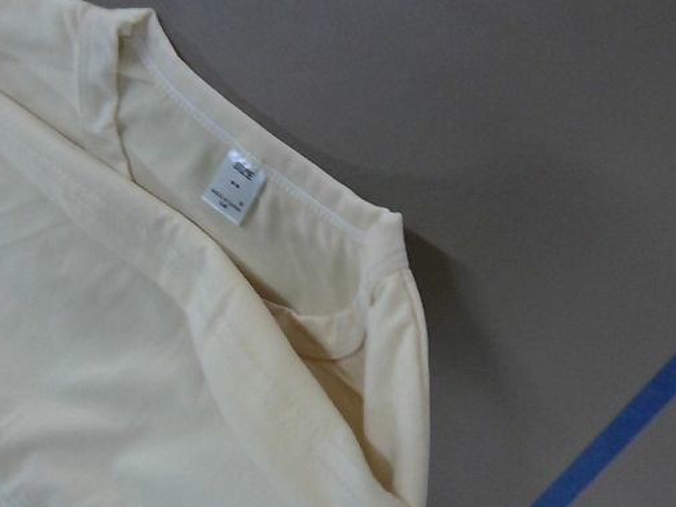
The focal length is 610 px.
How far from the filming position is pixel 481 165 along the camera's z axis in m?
0.236

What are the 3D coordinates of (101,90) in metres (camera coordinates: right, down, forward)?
(-0.103, -0.071, 0.266)

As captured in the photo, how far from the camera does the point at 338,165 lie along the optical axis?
0.252 metres

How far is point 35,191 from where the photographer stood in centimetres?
28.8

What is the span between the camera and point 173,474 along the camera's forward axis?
0.921ft

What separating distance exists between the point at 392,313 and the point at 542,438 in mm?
89

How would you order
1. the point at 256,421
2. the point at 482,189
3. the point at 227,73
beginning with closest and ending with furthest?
the point at 256,421
the point at 482,189
the point at 227,73

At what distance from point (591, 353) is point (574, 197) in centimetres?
6.1

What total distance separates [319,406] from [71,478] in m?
0.176

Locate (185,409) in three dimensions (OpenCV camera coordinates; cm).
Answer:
(-6.8, 7.0, 27.6)

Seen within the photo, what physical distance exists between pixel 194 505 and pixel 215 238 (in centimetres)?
12.1

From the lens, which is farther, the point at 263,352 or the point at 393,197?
the point at 393,197

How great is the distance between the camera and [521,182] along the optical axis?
0.764 feet

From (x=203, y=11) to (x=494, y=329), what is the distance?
0.178 metres

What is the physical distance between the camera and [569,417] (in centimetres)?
24.5

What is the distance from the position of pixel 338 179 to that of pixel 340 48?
0.052 metres

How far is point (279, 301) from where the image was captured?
26.0 cm

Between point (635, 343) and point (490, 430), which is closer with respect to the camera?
point (635, 343)

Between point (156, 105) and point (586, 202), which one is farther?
point (156, 105)

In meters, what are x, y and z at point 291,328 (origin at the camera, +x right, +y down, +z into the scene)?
(-0.019, 0.031, 0.256)

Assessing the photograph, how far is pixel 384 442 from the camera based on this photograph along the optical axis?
18.9cm

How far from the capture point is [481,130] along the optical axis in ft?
0.766

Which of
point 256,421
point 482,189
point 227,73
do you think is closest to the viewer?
point 256,421
